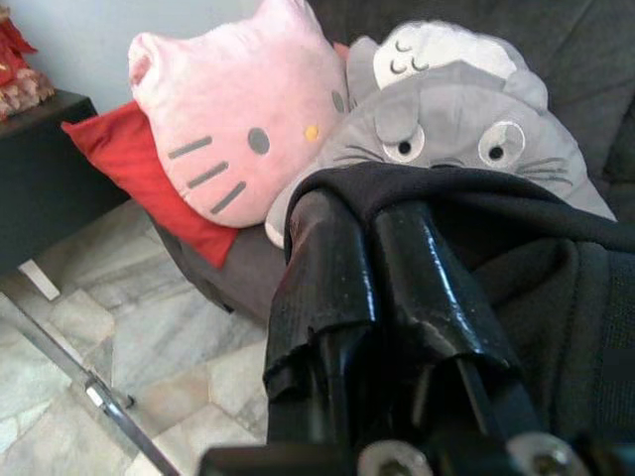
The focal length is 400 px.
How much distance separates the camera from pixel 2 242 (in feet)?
3.56

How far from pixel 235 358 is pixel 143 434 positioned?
362 mm

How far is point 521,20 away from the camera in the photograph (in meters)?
0.73

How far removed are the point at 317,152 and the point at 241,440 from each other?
2.131 feet

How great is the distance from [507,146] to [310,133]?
1.011ft

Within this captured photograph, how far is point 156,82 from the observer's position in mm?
611

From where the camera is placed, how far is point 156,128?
0.62 m

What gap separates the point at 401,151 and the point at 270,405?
1.738 ft

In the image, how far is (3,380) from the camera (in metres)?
1.12

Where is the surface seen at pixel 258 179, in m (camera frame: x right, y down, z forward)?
(-0.096, -0.088, 0.653)

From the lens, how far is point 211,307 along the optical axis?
1.20m

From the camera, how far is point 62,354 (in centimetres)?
61.4

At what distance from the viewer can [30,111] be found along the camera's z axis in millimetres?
1128

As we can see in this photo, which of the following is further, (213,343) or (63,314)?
(63,314)

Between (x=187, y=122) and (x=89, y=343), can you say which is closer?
(x=187, y=122)

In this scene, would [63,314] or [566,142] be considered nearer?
[566,142]

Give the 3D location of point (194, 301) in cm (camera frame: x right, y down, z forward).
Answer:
(-37.6, 20.7, 122.8)

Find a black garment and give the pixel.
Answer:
[536, 289]
